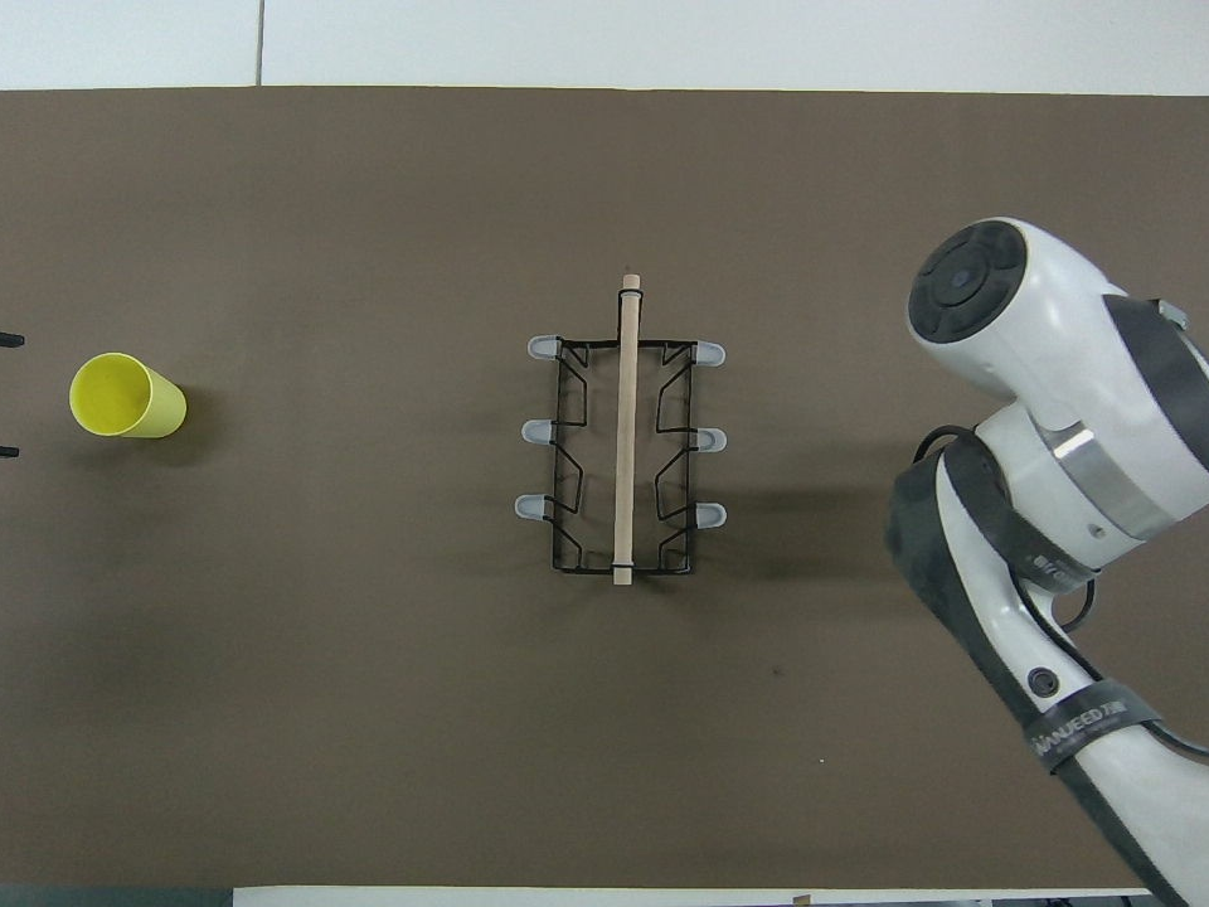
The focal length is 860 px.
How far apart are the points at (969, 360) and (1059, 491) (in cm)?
7.9
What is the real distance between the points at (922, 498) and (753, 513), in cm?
38.6
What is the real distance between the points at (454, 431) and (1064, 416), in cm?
58.5
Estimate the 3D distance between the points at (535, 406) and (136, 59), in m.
0.567
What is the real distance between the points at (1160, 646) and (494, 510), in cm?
66.4
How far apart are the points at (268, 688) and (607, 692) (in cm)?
32.6
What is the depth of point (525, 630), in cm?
84.0
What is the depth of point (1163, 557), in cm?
84.4
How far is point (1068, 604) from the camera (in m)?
0.842
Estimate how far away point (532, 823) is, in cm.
81.4
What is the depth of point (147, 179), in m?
0.889
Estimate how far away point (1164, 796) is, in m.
0.369
